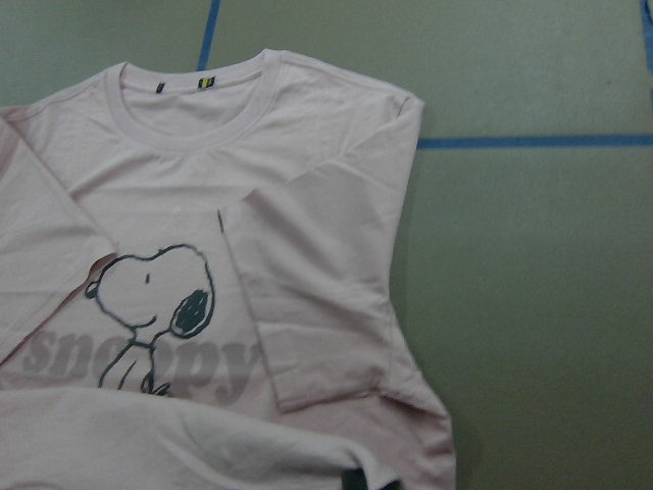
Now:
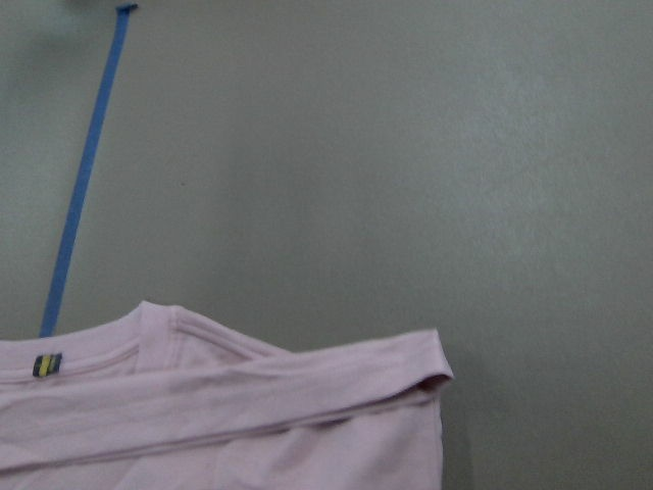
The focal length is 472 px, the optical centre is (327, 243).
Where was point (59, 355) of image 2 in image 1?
[213, 78]
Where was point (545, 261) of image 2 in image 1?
[501, 21]
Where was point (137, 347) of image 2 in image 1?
[260, 72]
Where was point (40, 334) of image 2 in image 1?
[200, 69]
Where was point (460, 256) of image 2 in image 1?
[453, 21]
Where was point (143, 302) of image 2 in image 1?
[265, 49]
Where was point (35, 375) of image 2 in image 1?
[199, 87]
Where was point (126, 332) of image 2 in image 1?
[253, 65]
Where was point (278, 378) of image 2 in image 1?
[344, 80]
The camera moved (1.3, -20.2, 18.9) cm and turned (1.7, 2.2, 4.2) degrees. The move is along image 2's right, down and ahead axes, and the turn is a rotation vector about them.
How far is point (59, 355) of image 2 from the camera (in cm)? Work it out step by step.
Match in image 1: (213, 78)
Lens distortion: small
Without the rotation = (213, 78) rotated by (-1.7, -2.2, -4.2) degrees = (184, 101)
Parallax in y = 101 - 355 = -254 px
Pixels from centre = 101 - 243 = -142 px
Depth = (focal length × move down - pixels from centre × move ahead) / parallax = (472 × (-20.2) - (-142) × 18.9) / (-254) = (-9534.4 - (-2683.8)) / (-254) = -6850.6 / (-254) = 27.0 cm
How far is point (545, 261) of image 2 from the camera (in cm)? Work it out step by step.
Match in image 1: (501, 21)
Lens distortion: small
Without the rotation = (501, 21) rotated by (-1.7, -2.2, -4.2) degrees = (463, 29)
Parallax in y = 29 - 261 = -232 px
Pixels from centre = 29 - 243 = -214 px
Depth = (focal length × move down - pixels from centre × move ahead) / parallax = (472 × (-20.2) - (-214) × 18.9) / (-232) = (-9534.4 - (-4044.6)) / (-232) = -5489.8 / (-232) = 23.7 cm
